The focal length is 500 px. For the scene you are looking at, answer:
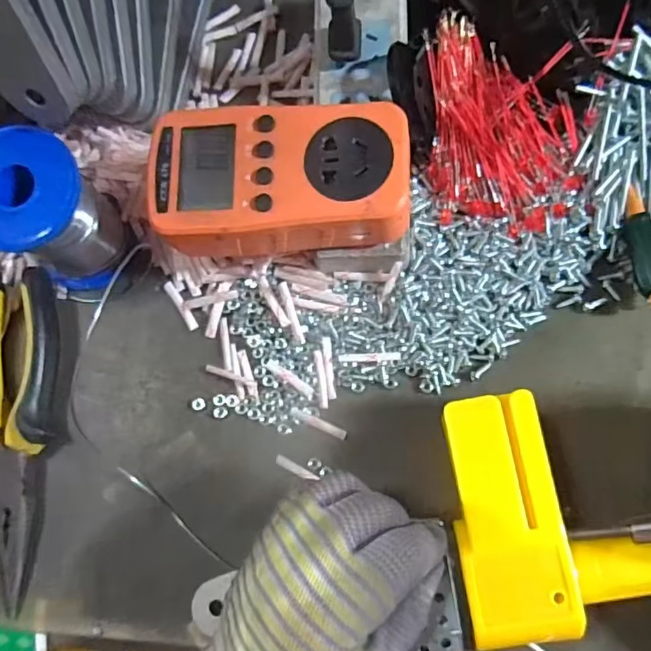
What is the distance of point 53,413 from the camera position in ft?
0.95

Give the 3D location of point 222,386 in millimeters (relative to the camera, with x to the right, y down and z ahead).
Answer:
(-59, 38, 289)

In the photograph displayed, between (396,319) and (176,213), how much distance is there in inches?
4.86

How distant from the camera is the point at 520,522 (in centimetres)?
20.7

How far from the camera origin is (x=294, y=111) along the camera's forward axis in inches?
10.04

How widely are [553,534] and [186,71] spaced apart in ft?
1.08

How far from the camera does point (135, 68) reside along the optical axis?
296 millimetres

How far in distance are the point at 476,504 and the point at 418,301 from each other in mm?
114

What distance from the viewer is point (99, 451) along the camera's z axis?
0.28m

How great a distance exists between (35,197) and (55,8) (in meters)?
0.08

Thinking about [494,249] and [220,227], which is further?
[494,249]

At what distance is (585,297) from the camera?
276mm

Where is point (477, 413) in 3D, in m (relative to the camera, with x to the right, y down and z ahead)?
(0.072, 0.043, 0.227)

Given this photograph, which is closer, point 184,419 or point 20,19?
point 20,19

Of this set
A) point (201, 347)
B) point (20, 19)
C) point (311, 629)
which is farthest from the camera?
point (201, 347)

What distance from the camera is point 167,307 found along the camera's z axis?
307mm

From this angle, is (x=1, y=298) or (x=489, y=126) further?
(x=1, y=298)

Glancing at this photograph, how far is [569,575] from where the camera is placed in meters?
0.20

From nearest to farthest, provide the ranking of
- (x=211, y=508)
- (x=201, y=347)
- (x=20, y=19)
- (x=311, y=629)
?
(x=311, y=629) → (x=20, y=19) → (x=211, y=508) → (x=201, y=347)

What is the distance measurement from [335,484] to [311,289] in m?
0.12

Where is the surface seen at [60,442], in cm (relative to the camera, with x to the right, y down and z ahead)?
(-15.1, 6.9, 28.8)

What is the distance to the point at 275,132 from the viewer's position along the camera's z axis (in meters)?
0.25

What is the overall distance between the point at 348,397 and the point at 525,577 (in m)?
0.13
